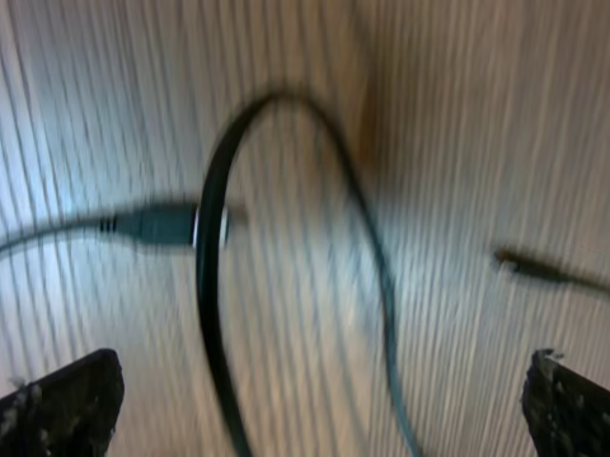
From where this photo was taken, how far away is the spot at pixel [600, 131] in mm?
157
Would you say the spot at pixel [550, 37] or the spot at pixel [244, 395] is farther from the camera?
spot at pixel [244, 395]
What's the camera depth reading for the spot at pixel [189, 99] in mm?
153
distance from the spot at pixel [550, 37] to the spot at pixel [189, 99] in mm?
135
